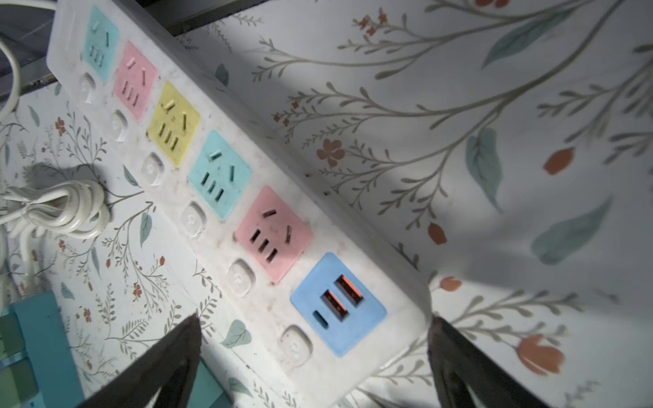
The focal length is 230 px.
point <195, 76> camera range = 123 millimeters
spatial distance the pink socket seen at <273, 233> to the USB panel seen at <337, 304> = 41 millimeters
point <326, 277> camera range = 98 millimeters
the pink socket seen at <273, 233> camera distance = 107 millimeters
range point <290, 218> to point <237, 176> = 34 millimeters
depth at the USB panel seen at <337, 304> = 98 millimeters
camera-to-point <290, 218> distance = 103 millimeters
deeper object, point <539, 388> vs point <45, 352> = point <45, 352>
